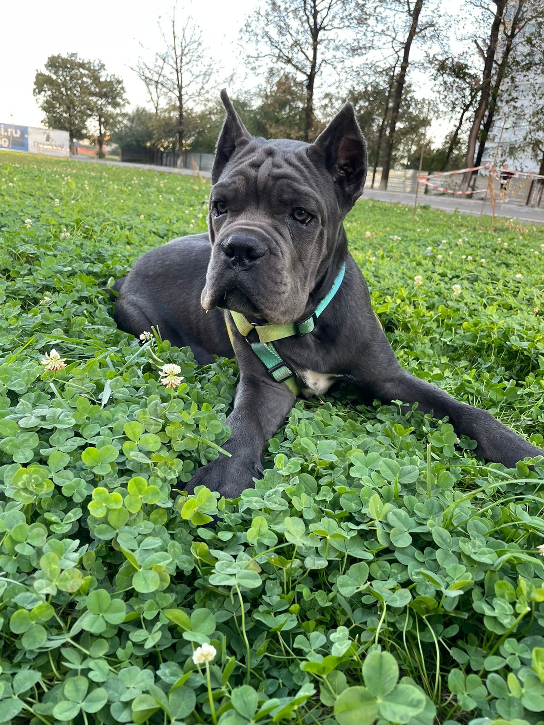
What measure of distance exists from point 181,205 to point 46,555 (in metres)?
10.6

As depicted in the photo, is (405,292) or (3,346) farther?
(405,292)

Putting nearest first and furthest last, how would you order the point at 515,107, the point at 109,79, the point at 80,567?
1. the point at 80,567
2. the point at 515,107
3. the point at 109,79

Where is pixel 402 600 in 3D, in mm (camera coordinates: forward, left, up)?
(1376, -346, -632)

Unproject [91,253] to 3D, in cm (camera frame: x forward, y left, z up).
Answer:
(512, 178, 108)

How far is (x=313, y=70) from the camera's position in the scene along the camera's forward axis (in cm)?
2906

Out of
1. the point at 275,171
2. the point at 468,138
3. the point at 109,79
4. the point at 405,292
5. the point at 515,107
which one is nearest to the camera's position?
the point at 275,171

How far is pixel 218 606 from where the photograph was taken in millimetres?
1437

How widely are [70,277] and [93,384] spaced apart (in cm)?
217

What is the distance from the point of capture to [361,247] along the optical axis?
780 cm

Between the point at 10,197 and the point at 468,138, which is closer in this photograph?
the point at 10,197

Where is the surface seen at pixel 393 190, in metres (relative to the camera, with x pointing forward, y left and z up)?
(36.69, -8.63, 12.22)

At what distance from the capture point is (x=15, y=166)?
16438mm

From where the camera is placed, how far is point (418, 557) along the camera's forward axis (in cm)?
153

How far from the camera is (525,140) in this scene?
27.9m

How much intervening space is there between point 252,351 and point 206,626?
6.23 feet

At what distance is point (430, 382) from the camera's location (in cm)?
337

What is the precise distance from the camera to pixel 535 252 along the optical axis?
8.61 metres

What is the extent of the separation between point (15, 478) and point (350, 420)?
1.60 metres

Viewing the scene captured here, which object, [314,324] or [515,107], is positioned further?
[515,107]

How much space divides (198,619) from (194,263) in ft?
10.5

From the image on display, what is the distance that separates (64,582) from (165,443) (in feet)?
2.53

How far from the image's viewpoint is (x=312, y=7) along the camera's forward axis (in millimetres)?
28375
